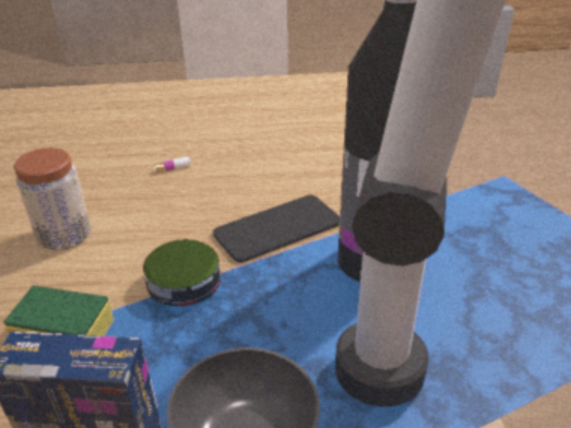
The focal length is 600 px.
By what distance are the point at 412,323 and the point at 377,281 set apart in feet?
0.20

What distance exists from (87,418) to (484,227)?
0.55 metres

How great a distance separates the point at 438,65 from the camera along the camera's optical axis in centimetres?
36.8

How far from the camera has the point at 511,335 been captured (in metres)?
0.61

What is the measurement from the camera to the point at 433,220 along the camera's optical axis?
0.42m

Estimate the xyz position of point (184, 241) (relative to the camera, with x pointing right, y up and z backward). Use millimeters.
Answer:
(-117, -32, -685)

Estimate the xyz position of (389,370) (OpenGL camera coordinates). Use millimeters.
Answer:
(93, -139, -526)

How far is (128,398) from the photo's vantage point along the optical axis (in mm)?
366

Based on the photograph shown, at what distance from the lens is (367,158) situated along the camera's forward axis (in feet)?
1.93

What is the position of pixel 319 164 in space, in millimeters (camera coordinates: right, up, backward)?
(50, 72, -893)

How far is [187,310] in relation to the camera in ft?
2.10

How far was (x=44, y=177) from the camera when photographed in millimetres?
671

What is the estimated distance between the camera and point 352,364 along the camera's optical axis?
532 mm

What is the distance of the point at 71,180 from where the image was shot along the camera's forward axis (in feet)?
2.28
